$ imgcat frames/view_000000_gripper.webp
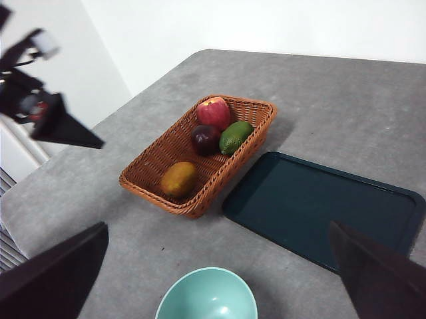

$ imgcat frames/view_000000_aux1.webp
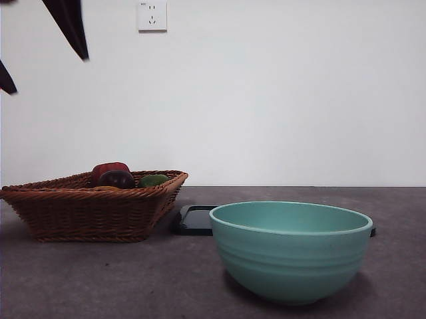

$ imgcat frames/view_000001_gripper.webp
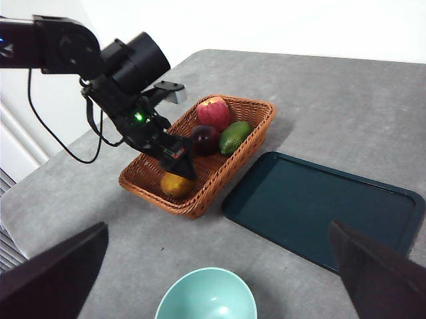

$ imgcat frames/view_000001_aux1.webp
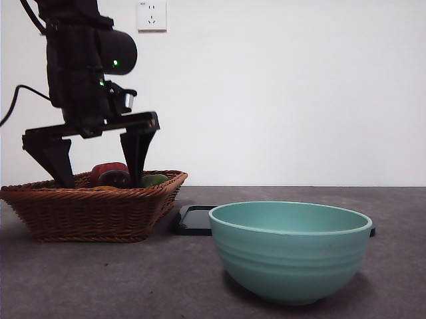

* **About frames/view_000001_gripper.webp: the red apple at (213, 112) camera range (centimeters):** 60.7
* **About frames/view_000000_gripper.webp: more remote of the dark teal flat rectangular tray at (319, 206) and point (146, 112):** point (146, 112)
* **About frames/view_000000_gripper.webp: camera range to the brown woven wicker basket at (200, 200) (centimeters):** 46.4
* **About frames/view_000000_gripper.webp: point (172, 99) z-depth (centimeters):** 84.4
